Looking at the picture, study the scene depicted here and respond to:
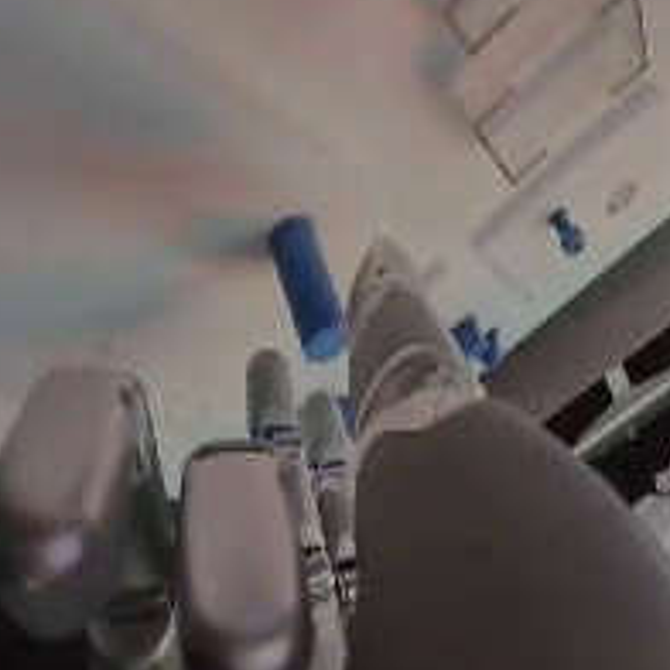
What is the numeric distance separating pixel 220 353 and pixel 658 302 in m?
0.495

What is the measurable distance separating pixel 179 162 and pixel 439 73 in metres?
0.081

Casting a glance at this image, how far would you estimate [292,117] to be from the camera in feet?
0.446

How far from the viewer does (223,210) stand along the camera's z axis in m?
0.148

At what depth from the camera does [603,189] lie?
0.220m

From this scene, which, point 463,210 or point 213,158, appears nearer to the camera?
point 213,158

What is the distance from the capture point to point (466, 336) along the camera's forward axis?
0.269 meters

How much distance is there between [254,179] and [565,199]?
0.158 metres

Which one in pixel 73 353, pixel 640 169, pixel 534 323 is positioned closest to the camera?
pixel 73 353

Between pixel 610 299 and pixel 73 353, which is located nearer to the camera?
pixel 73 353

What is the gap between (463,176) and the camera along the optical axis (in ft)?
0.599

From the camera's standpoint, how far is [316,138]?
0.145 m

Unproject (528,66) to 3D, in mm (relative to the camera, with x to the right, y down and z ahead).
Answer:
(57, -72, 134)

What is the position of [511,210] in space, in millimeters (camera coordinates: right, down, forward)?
(82, -51, 211)

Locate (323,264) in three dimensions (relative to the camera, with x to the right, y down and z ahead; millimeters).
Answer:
(-4, -18, 149)

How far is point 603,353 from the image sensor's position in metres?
0.522

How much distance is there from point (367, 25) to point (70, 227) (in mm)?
92

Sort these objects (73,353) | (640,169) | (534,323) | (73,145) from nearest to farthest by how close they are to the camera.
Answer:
(73,145)
(73,353)
(640,169)
(534,323)

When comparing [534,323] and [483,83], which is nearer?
[483,83]

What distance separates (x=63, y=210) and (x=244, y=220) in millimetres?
56

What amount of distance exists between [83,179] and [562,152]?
0.595ft

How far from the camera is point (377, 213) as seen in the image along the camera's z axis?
18.0cm

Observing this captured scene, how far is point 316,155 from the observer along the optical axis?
0.149 meters
